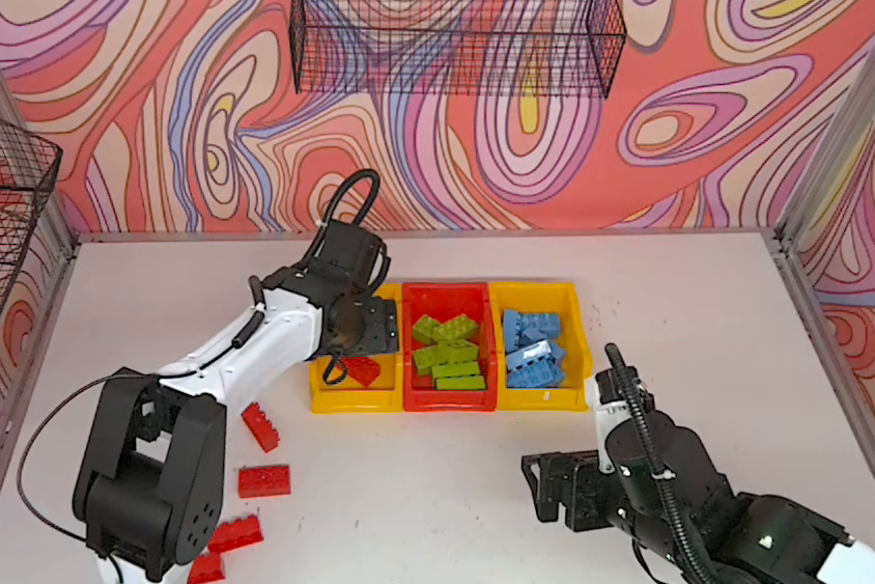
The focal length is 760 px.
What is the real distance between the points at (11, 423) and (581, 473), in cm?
81.1
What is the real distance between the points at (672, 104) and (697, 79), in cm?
4.6
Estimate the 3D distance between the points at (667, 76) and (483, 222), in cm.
36.3
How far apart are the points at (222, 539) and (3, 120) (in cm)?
53.7
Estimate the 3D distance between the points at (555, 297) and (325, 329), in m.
0.452
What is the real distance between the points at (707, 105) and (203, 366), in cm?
88.3
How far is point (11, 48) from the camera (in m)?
1.022
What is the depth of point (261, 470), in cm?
95.3
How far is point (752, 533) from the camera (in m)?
0.553
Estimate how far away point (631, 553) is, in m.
0.680
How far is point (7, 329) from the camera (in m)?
1.112
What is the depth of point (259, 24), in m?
1.012
